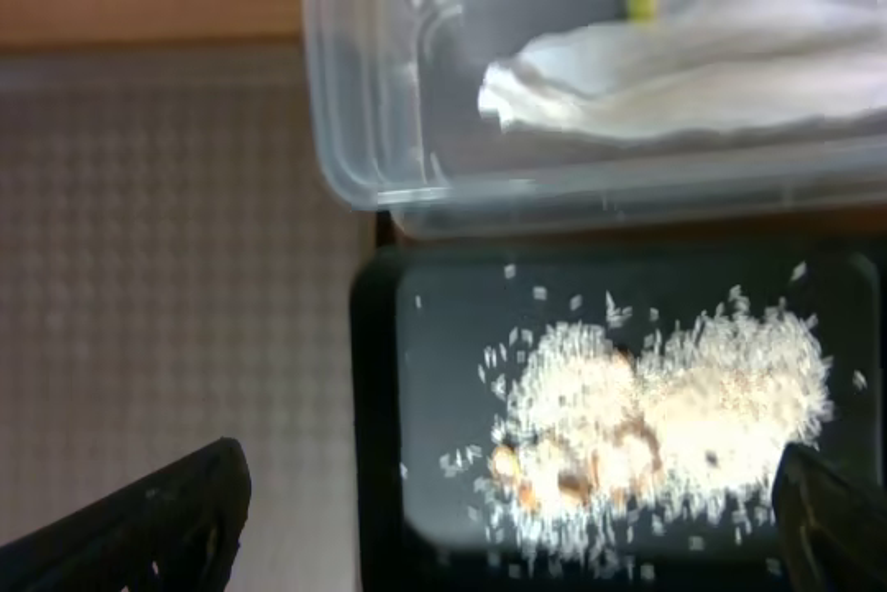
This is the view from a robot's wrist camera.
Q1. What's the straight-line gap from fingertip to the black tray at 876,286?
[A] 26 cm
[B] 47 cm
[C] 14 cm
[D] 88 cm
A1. A

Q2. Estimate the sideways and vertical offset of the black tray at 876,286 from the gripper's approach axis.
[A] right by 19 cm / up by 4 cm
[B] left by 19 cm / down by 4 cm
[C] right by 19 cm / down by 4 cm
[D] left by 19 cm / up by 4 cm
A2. C

